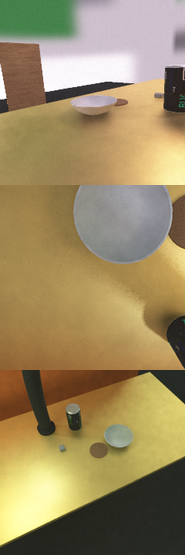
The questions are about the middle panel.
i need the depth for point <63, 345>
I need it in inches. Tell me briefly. Point <63, 345> is at a depth of 17.7 inches.
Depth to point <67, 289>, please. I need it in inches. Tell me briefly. Relative to the camera, point <67, 289> sits at a depth of 16.7 inches.
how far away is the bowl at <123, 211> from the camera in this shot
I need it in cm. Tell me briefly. Seen from the camera, the bowl at <123, 211> lies at a depth of 39.2 centimetres.
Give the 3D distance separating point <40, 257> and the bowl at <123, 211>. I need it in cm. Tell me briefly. The estimated distance from the bowl at <123, 211> to point <40, 257> is 14.0 centimetres.
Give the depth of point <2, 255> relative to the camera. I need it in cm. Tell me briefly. Measured from the camera, point <2, 255> is 41.0 centimetres away.
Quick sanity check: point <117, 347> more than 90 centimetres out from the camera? nope
